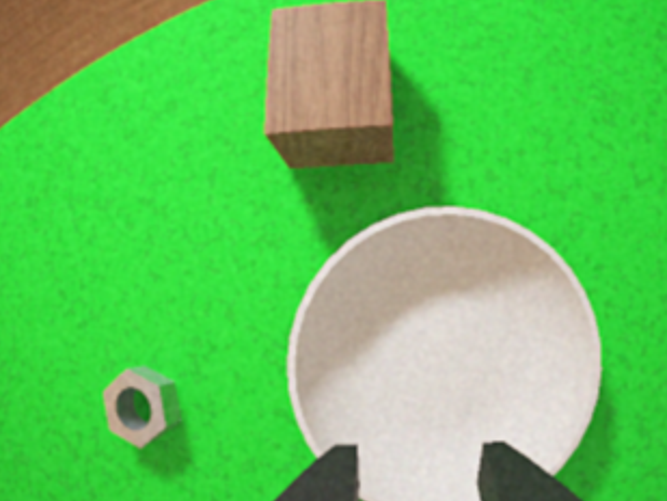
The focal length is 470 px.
| depth reading for the nut at column 128, row 413 | 244 mm |
| depth of the bowl at column 443, row 357 | 229 mm |
| distance the nut at column 128, row 413 to the bowl at column 443, row 357 | 182 mm |
| pixel column 132, row 119 depth | 281 mm |
| depth of pixel column 100, row 35 | 1436 mm |
| depth at pixel column 605, row 307 | 225 mm |
